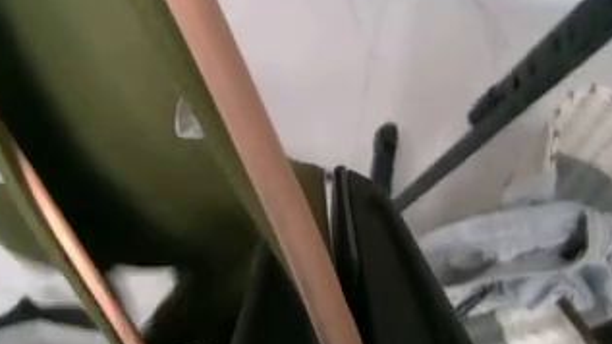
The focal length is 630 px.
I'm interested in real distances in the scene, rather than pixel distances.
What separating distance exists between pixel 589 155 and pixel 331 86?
501 mm

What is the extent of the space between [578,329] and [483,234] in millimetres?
142

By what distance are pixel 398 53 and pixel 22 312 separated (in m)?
0.854

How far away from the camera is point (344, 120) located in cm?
121.4

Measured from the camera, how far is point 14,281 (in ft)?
3.299

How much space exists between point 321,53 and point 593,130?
0.558 meters

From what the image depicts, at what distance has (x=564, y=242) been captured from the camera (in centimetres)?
67.1

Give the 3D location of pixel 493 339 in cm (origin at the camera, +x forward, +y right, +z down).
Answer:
(85.7, 25.5, 22.9)

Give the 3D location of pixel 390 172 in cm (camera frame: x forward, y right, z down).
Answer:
(116.6, 15.3, 0.2)

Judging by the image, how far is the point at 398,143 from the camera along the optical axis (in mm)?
1212

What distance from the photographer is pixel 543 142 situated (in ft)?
2.527

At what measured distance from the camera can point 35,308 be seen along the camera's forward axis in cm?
99.9

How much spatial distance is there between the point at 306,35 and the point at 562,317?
2.499ft

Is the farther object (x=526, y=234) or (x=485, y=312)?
(x=485, y=312)

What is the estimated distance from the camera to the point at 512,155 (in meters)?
1.262

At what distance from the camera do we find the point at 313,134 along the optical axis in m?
1.193

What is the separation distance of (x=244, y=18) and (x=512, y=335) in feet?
2.554

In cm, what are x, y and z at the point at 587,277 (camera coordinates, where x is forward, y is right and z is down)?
(70.3, 31.2, 11.7)

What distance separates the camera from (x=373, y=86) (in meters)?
1.249
